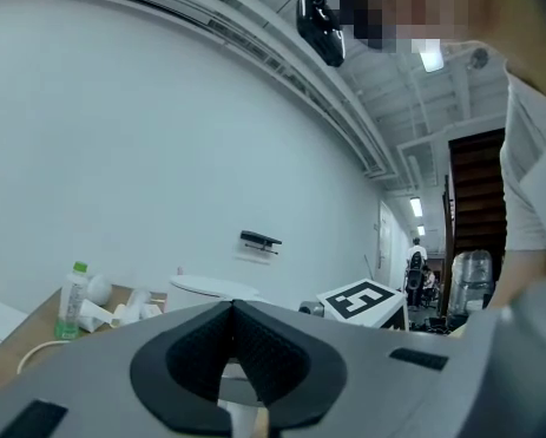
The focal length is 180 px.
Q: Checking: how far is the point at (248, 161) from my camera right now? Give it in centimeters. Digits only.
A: 120.1
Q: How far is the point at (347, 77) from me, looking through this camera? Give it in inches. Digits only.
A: 65.2
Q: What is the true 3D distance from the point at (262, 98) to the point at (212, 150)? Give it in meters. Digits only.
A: 0.751
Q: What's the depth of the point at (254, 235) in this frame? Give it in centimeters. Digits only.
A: 113.8
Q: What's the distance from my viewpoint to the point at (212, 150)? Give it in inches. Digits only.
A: 40.1
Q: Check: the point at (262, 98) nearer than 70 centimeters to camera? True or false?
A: False.
